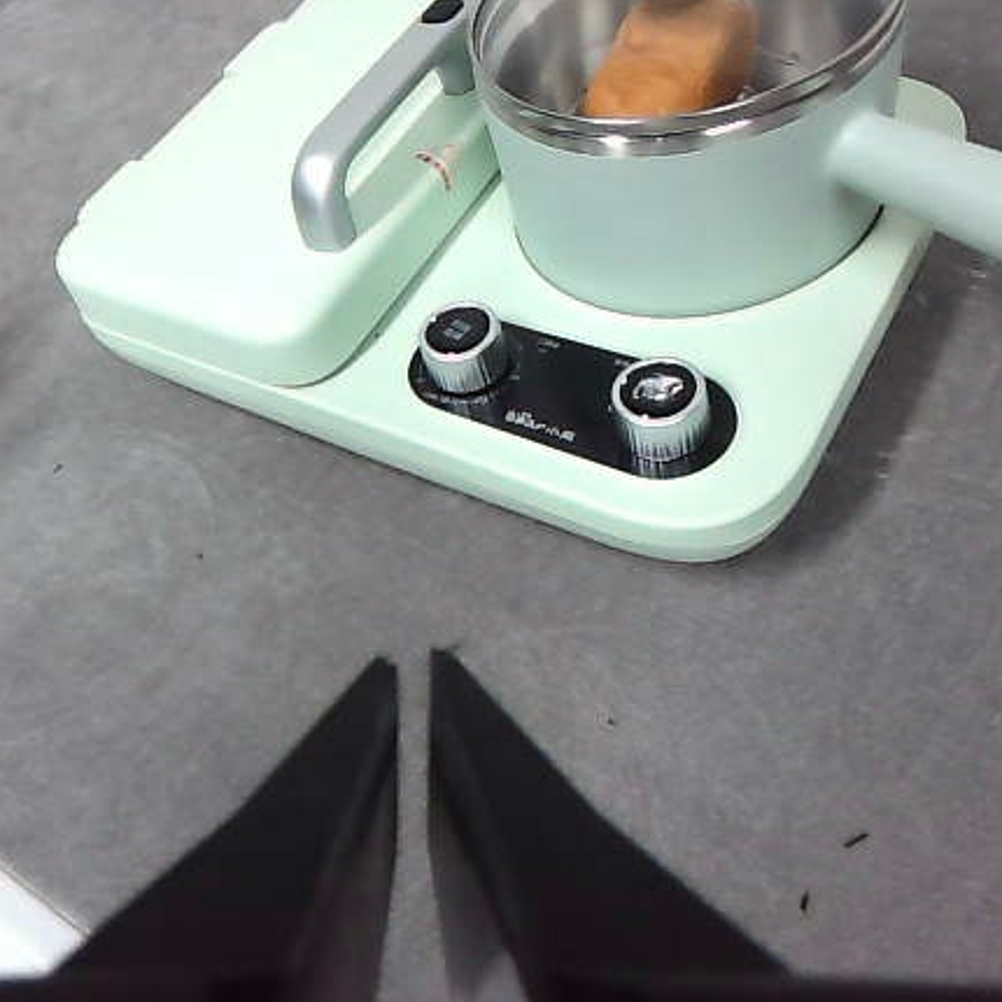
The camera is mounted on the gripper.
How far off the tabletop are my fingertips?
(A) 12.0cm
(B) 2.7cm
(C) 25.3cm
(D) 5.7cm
C
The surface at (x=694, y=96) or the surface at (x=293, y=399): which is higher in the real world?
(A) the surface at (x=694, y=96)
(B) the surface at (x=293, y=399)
A
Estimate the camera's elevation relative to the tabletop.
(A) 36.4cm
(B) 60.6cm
A
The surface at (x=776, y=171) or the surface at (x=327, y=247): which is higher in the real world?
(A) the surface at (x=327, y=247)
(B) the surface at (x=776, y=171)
B
